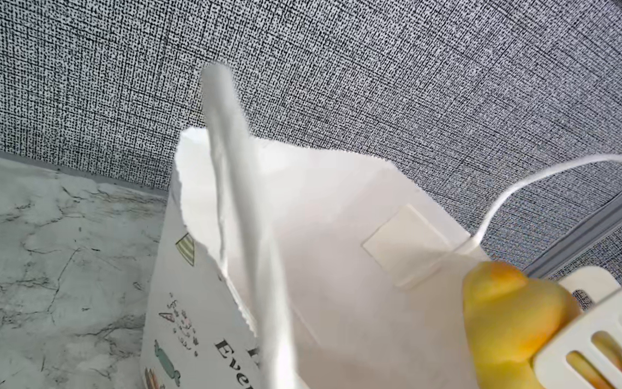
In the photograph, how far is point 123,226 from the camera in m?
0.42

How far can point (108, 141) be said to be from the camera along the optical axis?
0.47 meters

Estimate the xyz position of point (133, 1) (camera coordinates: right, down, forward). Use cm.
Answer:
(-19.1, -19.0, 39.5)

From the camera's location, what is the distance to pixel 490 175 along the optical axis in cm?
67.1

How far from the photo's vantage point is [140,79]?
1.451ft

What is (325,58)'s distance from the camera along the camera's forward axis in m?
0.48

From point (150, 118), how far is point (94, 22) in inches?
4.48

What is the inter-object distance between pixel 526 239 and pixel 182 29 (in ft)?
2.47

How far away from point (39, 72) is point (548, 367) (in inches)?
20.77

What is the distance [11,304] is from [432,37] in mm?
543

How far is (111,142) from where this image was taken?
0.48m

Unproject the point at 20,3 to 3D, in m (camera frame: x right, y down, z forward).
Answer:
(-0.304, -0.185, 0.374)

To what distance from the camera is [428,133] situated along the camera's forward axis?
0.59 meters

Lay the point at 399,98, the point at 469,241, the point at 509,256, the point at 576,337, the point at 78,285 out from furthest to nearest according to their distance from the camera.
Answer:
the point at 509,256, the point at 399,98, the point at 78,285, the point at 469,241, the point at 576,337

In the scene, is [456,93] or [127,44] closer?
[127,44]

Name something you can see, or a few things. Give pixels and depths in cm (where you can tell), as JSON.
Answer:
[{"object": "roll", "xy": [519, 362], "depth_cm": 15.8}, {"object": "cord handle", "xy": [271, 293]}]

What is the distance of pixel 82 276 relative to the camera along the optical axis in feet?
1.16

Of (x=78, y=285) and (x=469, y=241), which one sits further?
(x=78, y=285)
